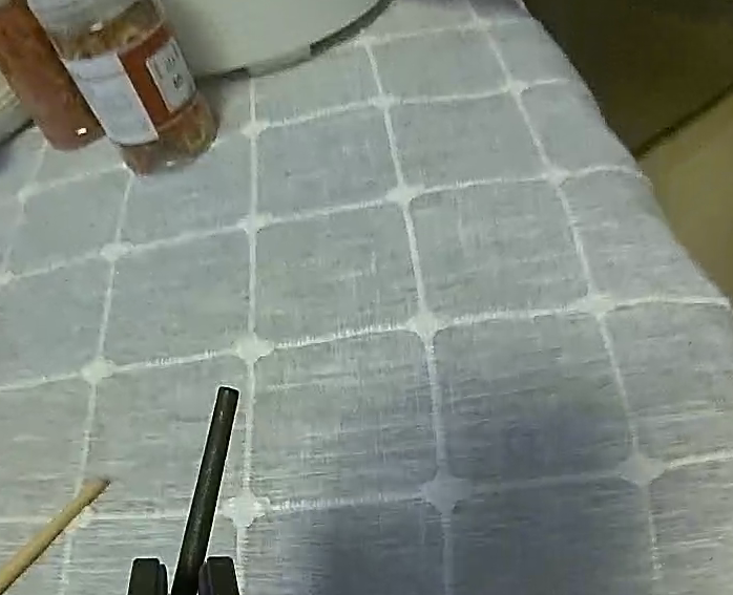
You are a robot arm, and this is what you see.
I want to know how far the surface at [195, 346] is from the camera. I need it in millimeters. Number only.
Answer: 268
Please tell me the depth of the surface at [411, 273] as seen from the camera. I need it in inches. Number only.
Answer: 10.8
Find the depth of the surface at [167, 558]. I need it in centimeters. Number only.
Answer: 21.2
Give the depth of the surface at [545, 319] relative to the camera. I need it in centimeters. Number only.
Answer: 25.1
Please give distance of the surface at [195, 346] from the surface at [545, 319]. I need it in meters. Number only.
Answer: 0.146
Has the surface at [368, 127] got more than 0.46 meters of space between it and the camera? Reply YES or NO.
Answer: NO
